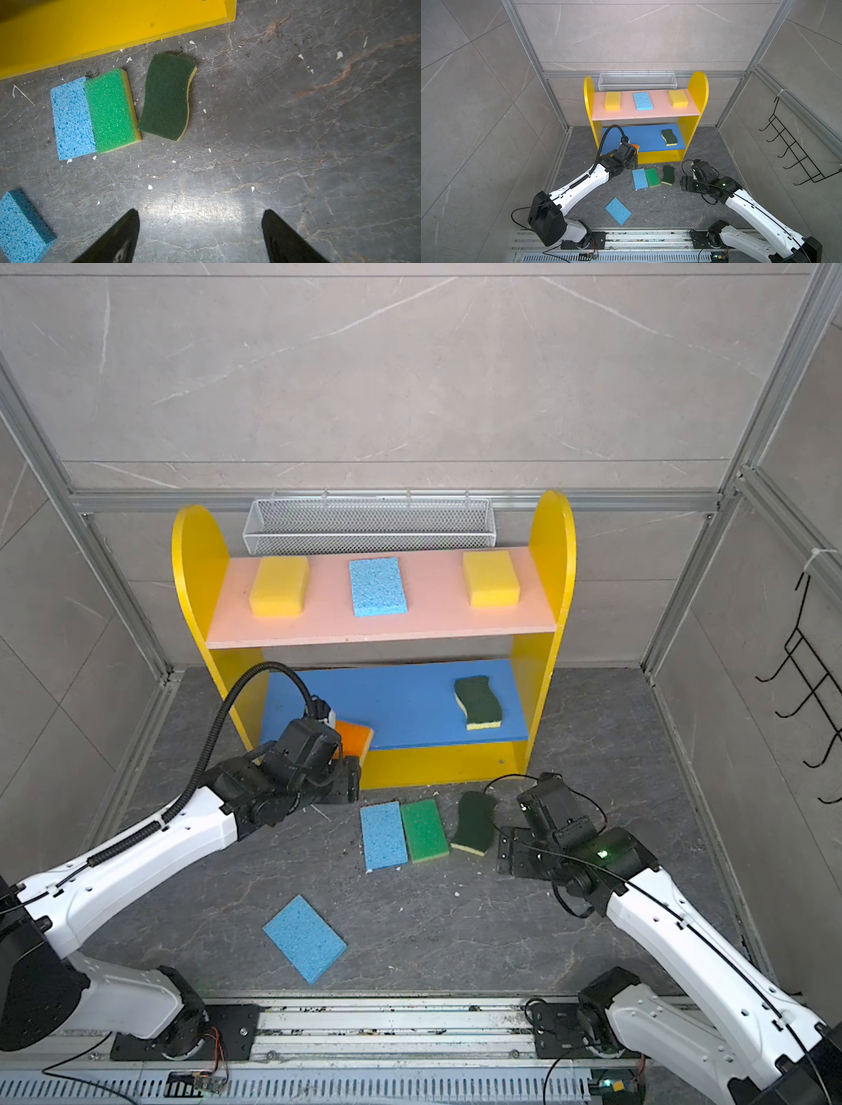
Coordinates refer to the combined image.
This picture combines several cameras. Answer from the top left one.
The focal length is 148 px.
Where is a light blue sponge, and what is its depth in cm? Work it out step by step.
Location: (71, 118)
Endpoints: (68, 83), (77, 156)
Size in pixels = √((77 − 68)² + (156 − 83)²) = 74 px
Physical size ≈ 12.0 cm
Depth = focal length × physical size ÷ size in pixels = 148 × 12.0 ÷ 74 = 24.0 cm
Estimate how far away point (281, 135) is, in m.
0.206
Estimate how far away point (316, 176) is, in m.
0.197
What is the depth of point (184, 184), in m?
0.225
